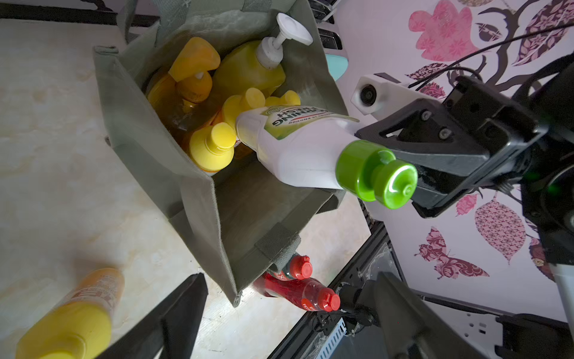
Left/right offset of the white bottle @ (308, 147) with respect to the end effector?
1.3 cm right

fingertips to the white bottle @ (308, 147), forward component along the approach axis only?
6.5 cm

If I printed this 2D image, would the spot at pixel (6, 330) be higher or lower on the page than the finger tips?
lower

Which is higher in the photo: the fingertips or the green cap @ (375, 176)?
the green cap @ (375, 176)

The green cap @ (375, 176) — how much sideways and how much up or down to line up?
4.5 cm right; 3.8 cm up

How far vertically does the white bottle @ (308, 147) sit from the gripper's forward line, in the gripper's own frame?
4.1 cm up

